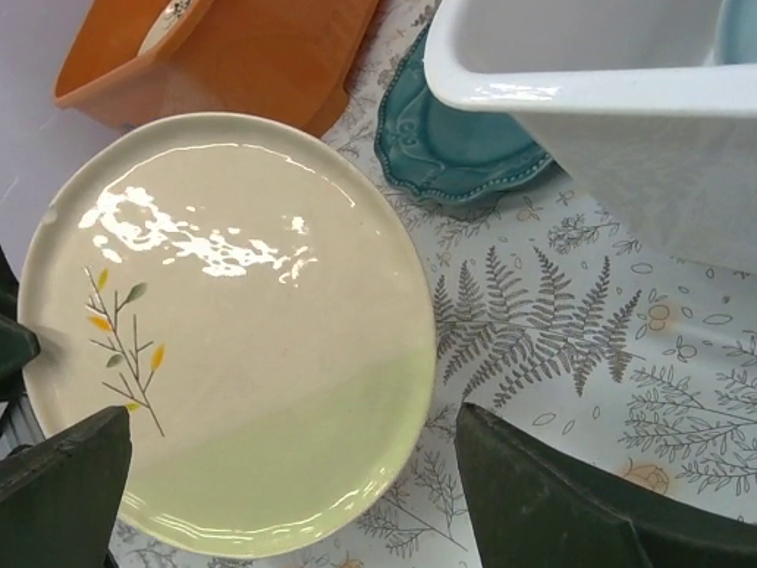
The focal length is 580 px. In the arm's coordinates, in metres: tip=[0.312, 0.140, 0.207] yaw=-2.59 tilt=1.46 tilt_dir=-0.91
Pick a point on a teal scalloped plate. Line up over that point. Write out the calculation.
Teal scalloped plate: pixel (449, 154)
Going straight down, the gripper lands at: (575, 541)
Gap right in the picture ≈ -0.017 m
Gap up in the picture ≈ 0.264 m
Picture right, in the arm's axes = (cos(yaw), sin(yaw)) = (cos(-2.59), sin(-2.59)) = (-0.852, -0.524)
Picture up, in the arm's axes = (-sin(yaw), cos(yaw)) = (0.524, -0.852)
Move = gap right × picture right + gap up × picture up = -0.017 × (-0.852, -0.524) + 0.264 × (0.524, -0.852) = (0.153, -0.216) m
New position = tip + move = (0.312, 0.140) + (0.153, -0.216) = (0.465, -0.076) m
Distance to move = √(0.153² + (-0.216)²) = 0.265 m
Lined up before the move (within 0.02 m)? 0.265 ≥ 0.02, so no
